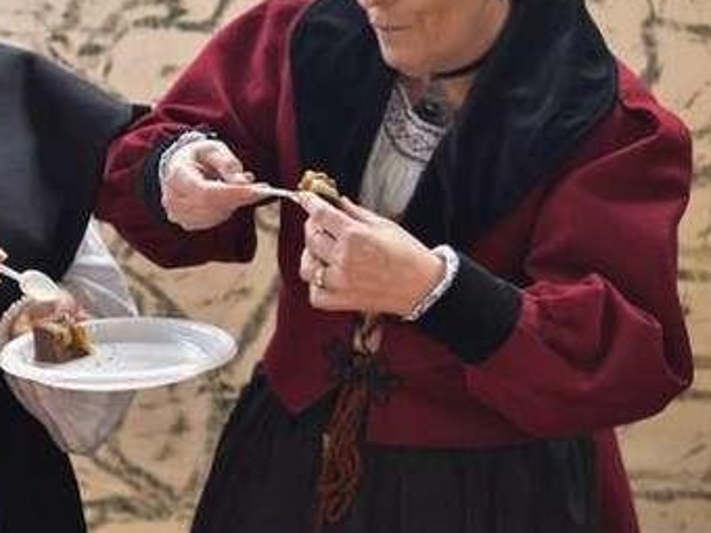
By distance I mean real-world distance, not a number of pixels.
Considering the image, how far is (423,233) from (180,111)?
444 mm

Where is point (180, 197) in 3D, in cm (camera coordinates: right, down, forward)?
(-24, -9, 292)

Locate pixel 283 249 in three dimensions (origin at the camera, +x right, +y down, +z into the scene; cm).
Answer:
(-10, -2, 302)

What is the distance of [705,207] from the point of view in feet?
13.2

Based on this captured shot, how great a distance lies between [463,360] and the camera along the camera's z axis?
276 centimetres

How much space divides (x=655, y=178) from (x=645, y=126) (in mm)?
73

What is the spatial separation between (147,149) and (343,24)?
1.15 ft

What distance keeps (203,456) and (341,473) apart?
4.53 ft

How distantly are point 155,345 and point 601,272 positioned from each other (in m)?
0.71

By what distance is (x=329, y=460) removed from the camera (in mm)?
2895

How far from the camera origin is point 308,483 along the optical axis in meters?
2.95

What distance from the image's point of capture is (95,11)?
4113 mm

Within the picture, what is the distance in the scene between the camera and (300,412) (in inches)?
117

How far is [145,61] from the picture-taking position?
412 centimetres

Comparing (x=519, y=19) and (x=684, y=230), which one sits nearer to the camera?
(x=519, y=19)

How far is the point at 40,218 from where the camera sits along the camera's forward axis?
3.15m

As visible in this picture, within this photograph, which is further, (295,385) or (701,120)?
(701,120)

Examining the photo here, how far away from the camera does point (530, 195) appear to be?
2829 millimetres

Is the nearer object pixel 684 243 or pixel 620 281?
pixel 620 281

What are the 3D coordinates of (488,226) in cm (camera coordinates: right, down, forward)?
(18, -5, 284)

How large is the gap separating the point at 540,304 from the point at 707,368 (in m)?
1.43
